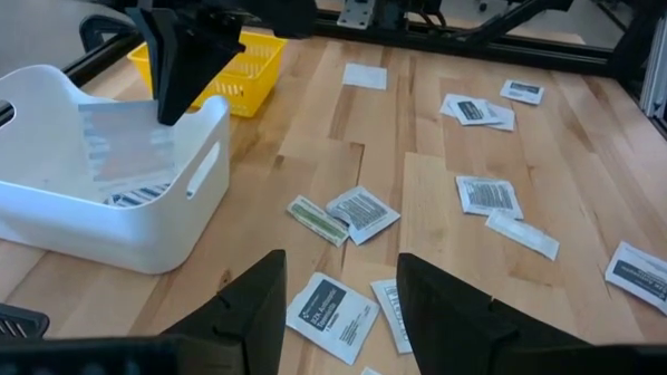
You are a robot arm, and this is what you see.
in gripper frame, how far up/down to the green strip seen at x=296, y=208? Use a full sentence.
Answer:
For the arm to point straight at the green strip seen at x=296, y=208, its up/down shift in the tool frame is 58 millimetres down.
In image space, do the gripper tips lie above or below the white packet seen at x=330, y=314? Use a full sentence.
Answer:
In the camera image, the gripper tips are above the white packet seen at x=330, y=314.
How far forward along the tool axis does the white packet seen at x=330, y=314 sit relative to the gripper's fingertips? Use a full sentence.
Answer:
In the gripper's forward direction, the gap from the tips to the white packet seen at x=330, y=314 measures 116 millimetres.
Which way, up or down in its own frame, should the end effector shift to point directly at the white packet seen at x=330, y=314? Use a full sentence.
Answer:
In the gripper frame, the vertical direction toward the white packet seen at x=330, y=314 is down.
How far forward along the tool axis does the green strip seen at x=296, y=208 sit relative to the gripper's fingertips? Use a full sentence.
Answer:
In the gripper's forward direction, the gap from the tips to the green strip seen at x=296, y=208 measures 206 millimetres.
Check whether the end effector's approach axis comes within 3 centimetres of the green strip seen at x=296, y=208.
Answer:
No
